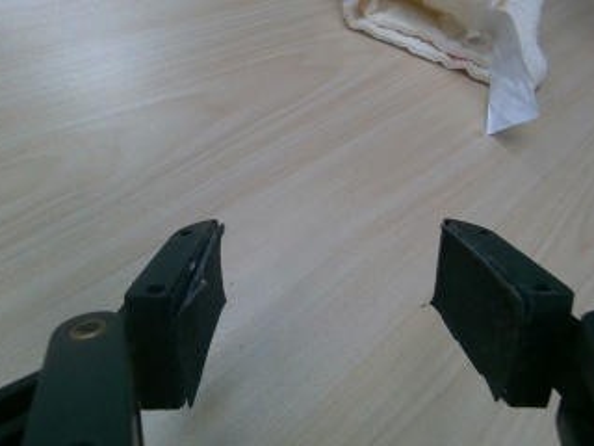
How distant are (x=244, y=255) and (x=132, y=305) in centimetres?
9.8

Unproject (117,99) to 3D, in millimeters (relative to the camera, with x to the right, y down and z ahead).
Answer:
(-89, -61, 199)

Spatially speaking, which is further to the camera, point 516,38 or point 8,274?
point 516,38

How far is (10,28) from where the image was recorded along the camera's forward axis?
211 millimetres

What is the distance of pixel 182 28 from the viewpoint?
24.1 centimetres

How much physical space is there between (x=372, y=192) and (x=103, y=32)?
17.5 centimetres

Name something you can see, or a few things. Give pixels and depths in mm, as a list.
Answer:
- cloth (446, 32): 291 mm

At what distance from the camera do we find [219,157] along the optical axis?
191 mm

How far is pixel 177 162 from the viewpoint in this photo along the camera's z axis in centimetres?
18.4

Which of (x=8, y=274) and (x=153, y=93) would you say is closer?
(x=8, y=274)

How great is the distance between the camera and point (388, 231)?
7.34 inches

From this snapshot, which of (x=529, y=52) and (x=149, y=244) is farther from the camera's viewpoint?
(x=529, y=52)

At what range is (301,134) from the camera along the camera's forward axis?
0.688 ft

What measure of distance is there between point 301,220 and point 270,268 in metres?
0.028

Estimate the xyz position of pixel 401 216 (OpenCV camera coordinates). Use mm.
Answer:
(50, -3, 193)

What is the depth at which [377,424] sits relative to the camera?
14.0 centimetres

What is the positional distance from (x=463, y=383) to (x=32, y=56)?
0.827ft

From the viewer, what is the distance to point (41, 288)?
142mm
